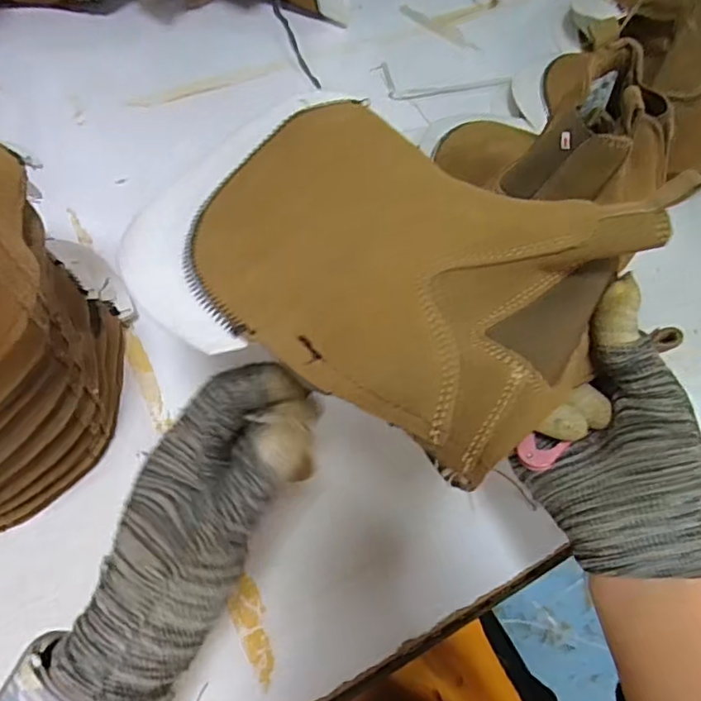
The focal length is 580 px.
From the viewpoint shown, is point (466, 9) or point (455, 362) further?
point (466, 9)

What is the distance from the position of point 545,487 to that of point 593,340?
0.254 feet

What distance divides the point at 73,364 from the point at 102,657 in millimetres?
166

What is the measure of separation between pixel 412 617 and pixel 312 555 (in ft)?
0.237

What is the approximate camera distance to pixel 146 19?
2.344 ft

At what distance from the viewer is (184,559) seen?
0.752 feet

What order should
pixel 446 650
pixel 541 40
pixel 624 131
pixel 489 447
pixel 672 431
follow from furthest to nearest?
pixel 541 40
pixel 446 650
pixel 624 131
pixel 672 431
pixel 489 447

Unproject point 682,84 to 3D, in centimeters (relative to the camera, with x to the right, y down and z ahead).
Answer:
(27.1, -21.7, 47.2)

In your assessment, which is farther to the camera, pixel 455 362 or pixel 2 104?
pixel 2 104

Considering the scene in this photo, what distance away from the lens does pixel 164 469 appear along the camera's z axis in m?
0.250

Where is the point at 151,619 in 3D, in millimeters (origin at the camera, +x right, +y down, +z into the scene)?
(-78, 106, 227)

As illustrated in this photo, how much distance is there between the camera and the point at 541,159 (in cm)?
38.1

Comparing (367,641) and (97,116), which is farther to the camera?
(97,116)

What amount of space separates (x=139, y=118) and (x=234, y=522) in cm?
51.7

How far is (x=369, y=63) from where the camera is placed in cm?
68.9

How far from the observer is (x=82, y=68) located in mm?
665

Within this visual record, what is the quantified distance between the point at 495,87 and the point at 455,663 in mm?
590

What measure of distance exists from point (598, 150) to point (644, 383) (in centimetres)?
16.4

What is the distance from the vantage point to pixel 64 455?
0.351 meters

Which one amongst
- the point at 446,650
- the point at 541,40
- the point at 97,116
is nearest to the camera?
the point at 446,650

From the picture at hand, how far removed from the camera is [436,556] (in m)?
0.374

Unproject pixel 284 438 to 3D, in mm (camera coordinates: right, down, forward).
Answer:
(-27, 36, 236)

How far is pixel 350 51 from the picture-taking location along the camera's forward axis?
2.294 ft
